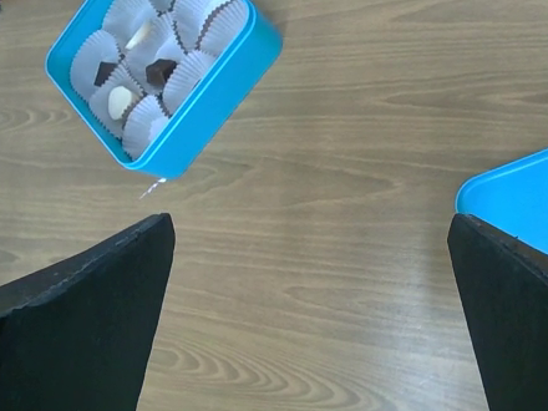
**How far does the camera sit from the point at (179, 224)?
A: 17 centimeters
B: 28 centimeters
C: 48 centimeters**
C: 48 centimeters

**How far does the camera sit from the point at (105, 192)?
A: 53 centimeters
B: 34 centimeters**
A: 53 centimeters

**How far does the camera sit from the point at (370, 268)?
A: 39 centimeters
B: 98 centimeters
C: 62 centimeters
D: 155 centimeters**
A: 39 centimeters

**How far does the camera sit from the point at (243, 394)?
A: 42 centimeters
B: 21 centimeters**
A: 42 centimeters

